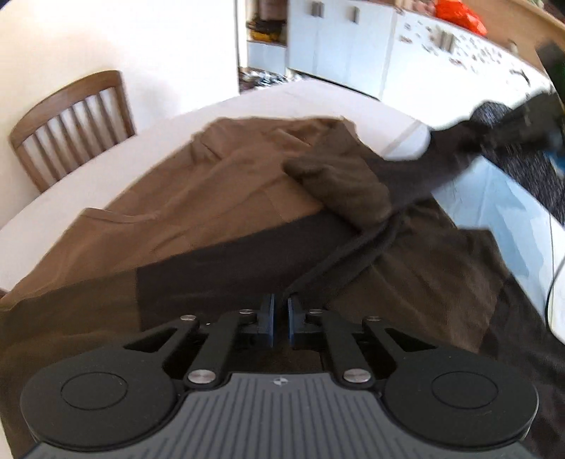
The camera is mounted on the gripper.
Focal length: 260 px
(1) which one closer to camera, the spot at pixel column 357, row 74 or the spot at pixel column 141, row 155? Reply in plain English.
Solution: The spot at pixel column 141, row 155, it seems.
(2) distance camera the spot at pixel column 237, row 248
Reply in plain English.
Solution: It's roughly 19.6 centimeters from the lens.
(3) Tell me how far into the scene the spot at pixel column 457, row 105 sits, measured from the camera. Reply in plain English.
Solution: It's about 129.5 centimeters away.
(4) Say the depth of the spot at pixel column 225, row 305. Reply in plain English.
Solution: It's about 16.6 centimeters away.
